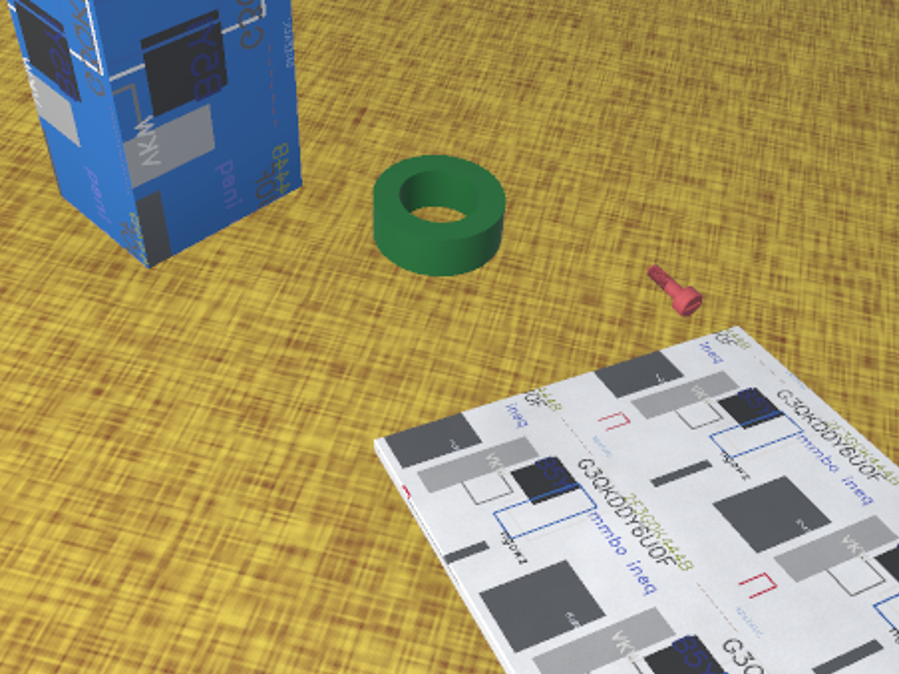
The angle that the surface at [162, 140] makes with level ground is 90 deg.
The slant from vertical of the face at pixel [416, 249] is 0 deg.
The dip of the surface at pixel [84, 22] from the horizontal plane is 90 deg.
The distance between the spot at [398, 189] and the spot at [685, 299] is 12.0 centimeters.
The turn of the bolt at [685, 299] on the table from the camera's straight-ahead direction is 37 deg.
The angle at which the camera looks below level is 47 deg.
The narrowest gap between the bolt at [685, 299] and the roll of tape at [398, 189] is 6.0 centimeters.
